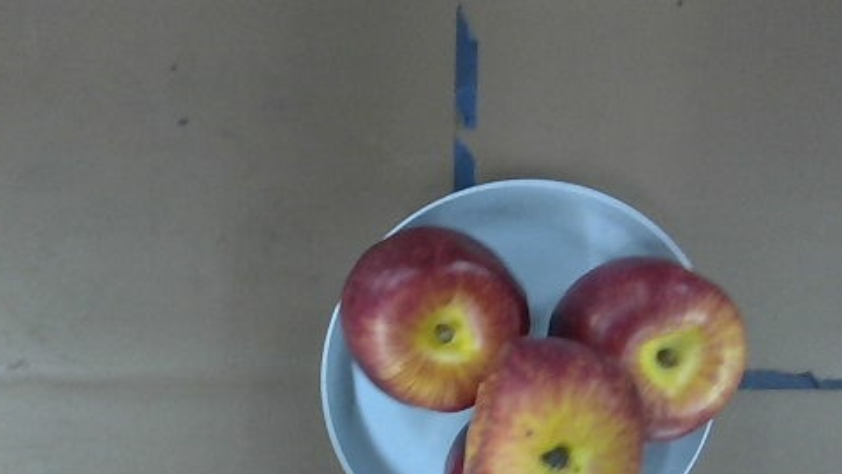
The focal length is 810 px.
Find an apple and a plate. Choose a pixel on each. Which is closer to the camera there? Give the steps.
Apple: pixel (432, 302), depth ≈ 31.0 cm
Plate: pixel (550, 228), depth ≈ 36.8 cm
Depths: 31.0 < 36.8
Closer: apple
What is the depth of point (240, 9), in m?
0.35
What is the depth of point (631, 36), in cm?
35.9
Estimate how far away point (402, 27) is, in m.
0.36
